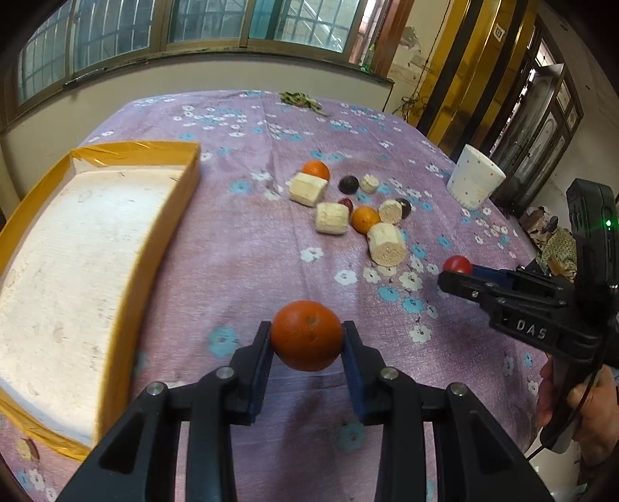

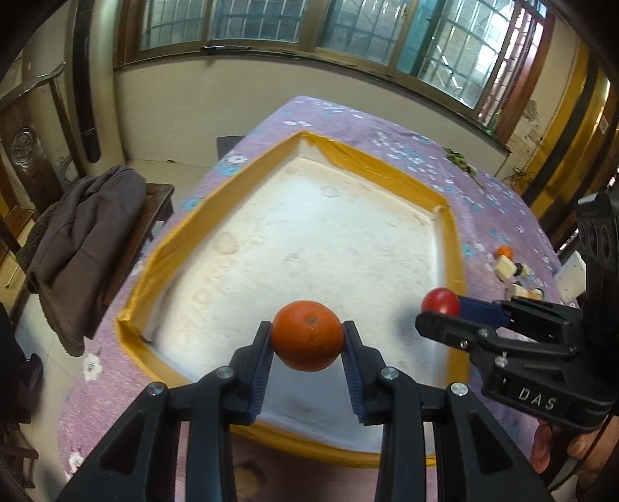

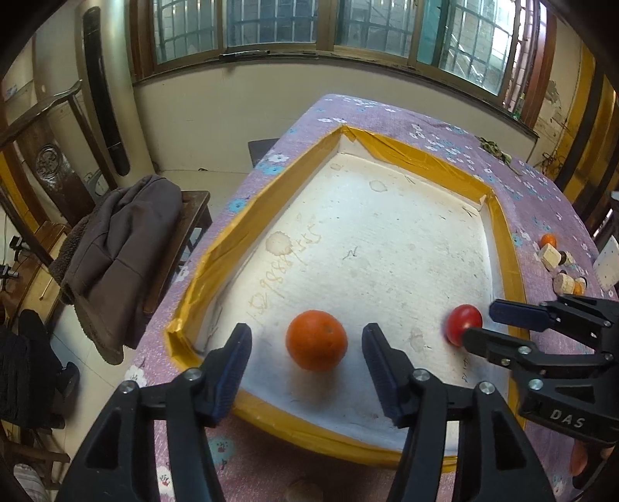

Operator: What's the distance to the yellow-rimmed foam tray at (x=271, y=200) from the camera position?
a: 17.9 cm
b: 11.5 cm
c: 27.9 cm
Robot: a
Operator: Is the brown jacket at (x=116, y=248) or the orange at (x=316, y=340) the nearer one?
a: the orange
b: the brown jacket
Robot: a
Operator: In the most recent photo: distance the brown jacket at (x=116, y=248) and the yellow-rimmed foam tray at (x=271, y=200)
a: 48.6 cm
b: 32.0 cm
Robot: a
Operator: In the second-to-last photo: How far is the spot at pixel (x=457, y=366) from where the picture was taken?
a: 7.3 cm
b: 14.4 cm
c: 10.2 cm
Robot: b
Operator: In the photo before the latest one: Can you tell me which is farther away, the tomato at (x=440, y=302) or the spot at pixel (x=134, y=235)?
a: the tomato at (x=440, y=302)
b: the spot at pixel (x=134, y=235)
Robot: b
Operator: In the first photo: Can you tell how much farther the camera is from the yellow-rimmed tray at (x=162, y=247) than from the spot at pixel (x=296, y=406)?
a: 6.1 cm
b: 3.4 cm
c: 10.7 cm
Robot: b
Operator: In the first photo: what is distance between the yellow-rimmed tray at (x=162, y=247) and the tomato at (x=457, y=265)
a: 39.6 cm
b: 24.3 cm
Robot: b
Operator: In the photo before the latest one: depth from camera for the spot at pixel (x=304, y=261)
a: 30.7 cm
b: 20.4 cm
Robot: b
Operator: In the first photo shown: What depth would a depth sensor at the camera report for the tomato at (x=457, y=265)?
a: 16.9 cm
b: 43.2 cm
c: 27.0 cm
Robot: a
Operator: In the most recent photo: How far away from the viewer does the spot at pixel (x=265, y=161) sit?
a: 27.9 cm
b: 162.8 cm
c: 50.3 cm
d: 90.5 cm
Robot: a
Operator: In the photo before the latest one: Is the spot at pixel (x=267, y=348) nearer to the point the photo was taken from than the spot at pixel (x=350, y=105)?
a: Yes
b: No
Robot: a
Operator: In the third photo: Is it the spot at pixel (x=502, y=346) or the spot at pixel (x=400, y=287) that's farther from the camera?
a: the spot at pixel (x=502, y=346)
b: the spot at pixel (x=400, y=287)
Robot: b
